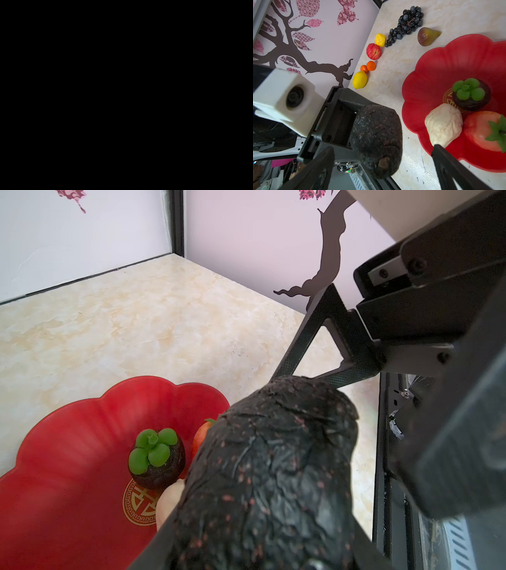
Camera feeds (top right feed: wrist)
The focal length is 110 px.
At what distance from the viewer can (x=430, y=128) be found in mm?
218

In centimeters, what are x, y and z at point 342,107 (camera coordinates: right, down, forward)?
(-5.5, 1.7, 16.3)

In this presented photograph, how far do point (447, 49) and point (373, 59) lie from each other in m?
0.331

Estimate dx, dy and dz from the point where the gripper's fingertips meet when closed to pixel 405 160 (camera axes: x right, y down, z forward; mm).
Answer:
(70, 126, 207)

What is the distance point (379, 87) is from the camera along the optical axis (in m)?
0.466

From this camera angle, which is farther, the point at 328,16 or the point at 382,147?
the point at 328,16

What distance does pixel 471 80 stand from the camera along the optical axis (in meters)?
0.194

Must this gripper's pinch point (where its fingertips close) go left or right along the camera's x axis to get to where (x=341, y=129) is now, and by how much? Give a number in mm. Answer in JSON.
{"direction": "left", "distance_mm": 60}

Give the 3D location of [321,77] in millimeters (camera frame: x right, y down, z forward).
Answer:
(-345, -99, 641)

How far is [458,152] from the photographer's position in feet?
0.644

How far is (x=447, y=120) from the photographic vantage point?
0.202 metres

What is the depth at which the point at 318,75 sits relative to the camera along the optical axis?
2.065 feet

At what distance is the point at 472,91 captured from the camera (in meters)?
0.189

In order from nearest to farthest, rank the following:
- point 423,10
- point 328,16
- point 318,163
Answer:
point 318,163 < point 423,10 < point 328,16

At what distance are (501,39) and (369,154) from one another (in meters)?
0.348

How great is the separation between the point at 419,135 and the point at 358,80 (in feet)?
1.205

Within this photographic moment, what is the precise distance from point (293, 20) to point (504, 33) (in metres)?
0.760

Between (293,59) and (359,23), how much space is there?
41.9cm

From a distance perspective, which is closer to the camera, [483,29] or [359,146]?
[359,146]

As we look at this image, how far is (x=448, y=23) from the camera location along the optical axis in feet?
1.042

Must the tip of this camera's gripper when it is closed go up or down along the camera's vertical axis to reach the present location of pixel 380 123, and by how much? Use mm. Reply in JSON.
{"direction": "up", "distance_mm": 24}

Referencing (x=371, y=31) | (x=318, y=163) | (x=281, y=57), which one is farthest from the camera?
(x=371, y=31)

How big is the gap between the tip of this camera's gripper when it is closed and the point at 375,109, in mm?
37

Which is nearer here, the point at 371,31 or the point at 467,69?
the point at 467,69

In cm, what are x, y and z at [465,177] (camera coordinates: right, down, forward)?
(5.1, 4.5, 6.2)

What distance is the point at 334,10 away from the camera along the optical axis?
583mm

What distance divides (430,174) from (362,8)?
83.0 centimetres
